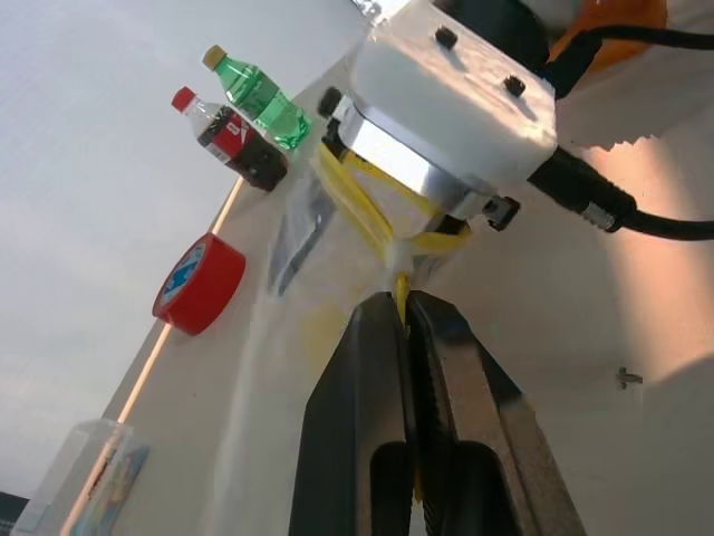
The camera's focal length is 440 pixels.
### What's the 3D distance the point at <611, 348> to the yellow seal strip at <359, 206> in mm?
94

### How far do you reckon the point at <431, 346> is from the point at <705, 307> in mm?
107

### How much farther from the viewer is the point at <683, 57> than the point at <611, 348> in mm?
48

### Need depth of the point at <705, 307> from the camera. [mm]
128

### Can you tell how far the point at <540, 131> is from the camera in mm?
94

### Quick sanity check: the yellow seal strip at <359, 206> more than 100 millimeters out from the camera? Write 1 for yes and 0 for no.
1

